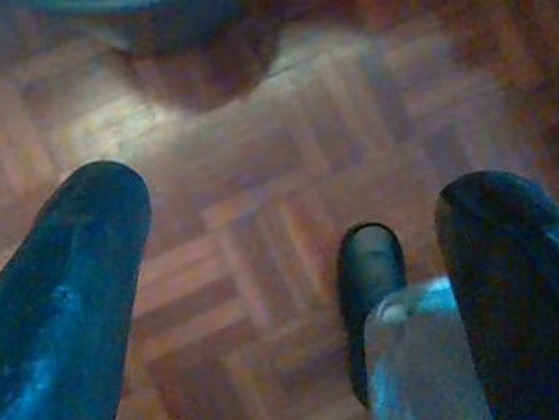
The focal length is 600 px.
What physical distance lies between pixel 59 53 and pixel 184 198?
0.205 metres

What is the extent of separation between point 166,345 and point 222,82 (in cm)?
28.8

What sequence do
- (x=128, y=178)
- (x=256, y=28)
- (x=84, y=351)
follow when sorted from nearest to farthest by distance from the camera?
(x=84, y=351) → (x=128, y=178) → (x=256, y=28)

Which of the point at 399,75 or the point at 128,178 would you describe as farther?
the point at 399,75

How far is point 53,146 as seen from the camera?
24.58 inches

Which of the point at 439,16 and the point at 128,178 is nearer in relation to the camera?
the point at 128,178

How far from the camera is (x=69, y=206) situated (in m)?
0.079

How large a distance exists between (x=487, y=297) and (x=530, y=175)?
615mm

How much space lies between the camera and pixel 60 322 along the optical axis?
0.061 m

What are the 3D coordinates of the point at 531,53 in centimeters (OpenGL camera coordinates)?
(27.4, 17.0, -64.5)

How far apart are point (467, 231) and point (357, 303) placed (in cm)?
52.8

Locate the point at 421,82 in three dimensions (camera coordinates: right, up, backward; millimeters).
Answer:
(153, 136, -638)

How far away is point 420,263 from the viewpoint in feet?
2.118

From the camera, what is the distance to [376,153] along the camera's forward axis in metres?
0.640

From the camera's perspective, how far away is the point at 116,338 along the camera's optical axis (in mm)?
75

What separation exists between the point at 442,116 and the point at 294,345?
29.3 cm

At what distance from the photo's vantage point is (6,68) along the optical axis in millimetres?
611

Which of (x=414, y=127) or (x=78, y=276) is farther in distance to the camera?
(x=414, y=127)

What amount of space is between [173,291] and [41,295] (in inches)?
23.20

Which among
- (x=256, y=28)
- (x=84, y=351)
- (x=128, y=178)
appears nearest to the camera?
(x=84, y=351)

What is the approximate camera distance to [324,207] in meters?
0.643

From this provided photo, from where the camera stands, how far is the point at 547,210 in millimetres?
81

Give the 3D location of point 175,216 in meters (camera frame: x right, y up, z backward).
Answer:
(-0.113, -0.009, -0.634)
